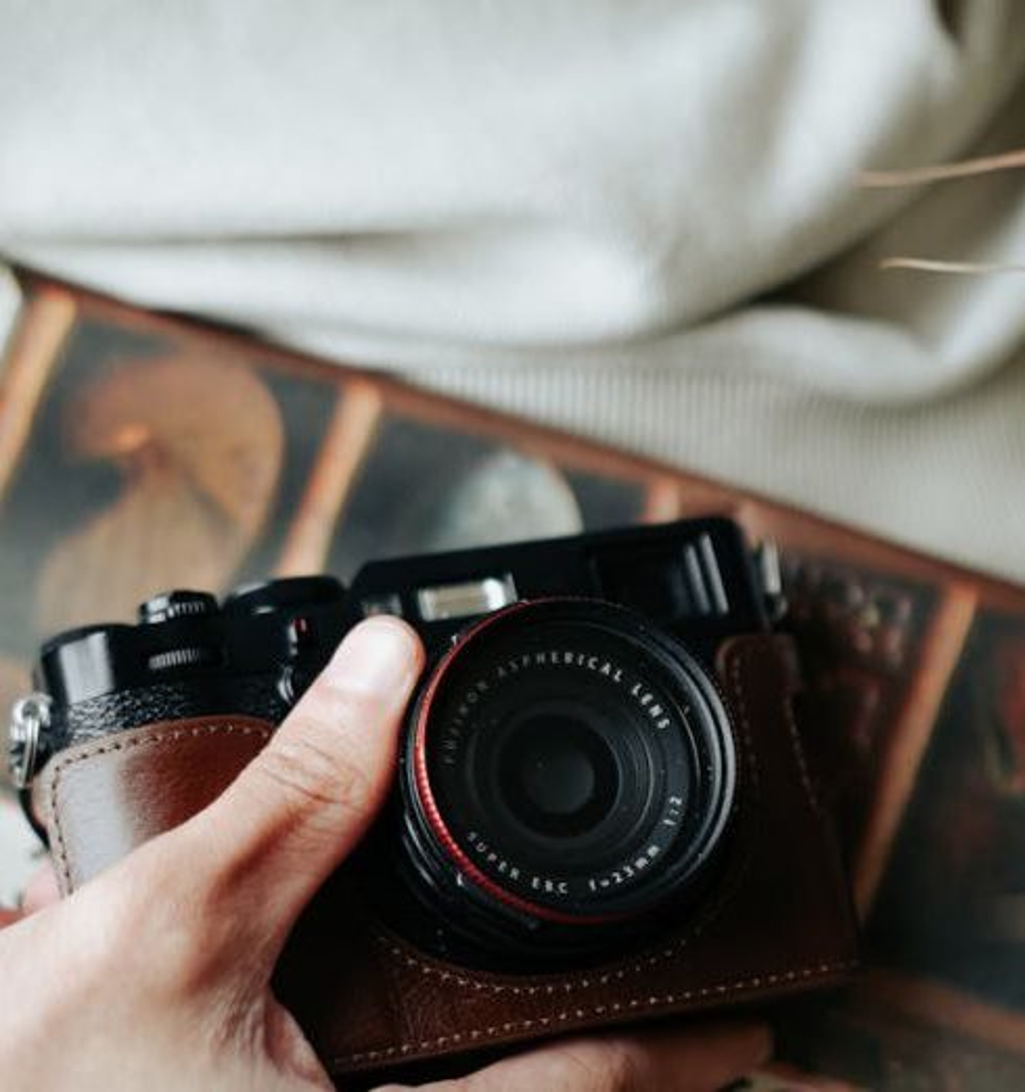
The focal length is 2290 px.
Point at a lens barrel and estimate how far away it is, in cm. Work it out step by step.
Location: (563, 779)
Edges: (484, 946), (639, 616)
Span in pixels = sqrt((639 - 484)^2 + (946 - 616)^2) = 365 px
Actual span ≈ 5.6 cm
Distance from the camera = focal length * actual span / span in pixels = 2290 * 5.6 / 365 = 35.1 cm
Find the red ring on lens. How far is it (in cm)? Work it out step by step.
Location: (429, 798)
Edges: (446, 655), (513, 906)
Span in pixels = sqrt((513 - 446)^2 + (906 - 655)^2) = 260 px
Actual span ≈ 3.8 cm
Distance from the camera = focal length * actual span / span in pixels = 2290 * 3.8 / 260 = 33.5 cm
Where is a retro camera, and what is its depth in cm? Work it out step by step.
Location: (496, 777)
Edges: (19, 720), (823, 821)
Span in pixels = sqrt((823 - 19)^2 + (821 - 720)^2) = 810 px
Actual span ≈ 12.5 cm
Distance from the camera = focal length * actual span / span in pixels = 2290 * 12.5 / 810 = 35.3 cm
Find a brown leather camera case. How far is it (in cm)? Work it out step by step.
Location: (469, 1007)
Edges: (61, 869), (846, 906)
Span in pixels = sqrt((846 - 61)^2 + (906 - 869)^2) = 786 px
Actual span ≈ 12.2 cm
Distance from the camera = focal length * actual span / span in pixels = 2290 * 12.2 / 786 = 35.5 cm
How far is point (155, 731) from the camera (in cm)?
34.6
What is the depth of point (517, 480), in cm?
43.9
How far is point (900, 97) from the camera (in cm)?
41.5
